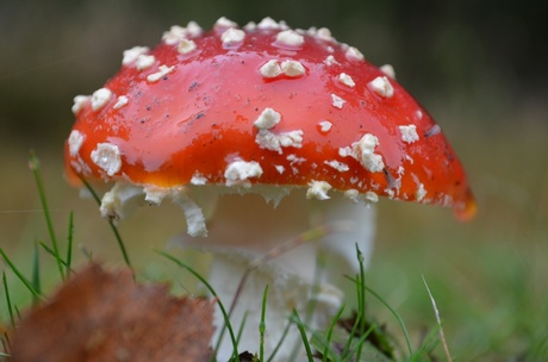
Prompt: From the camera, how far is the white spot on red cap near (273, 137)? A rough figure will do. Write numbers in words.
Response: twenty-three centimetres

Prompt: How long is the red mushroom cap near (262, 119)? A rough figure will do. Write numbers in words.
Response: nine centimetres

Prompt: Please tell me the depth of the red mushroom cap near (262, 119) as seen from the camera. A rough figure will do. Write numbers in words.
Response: twenty-three centimetres

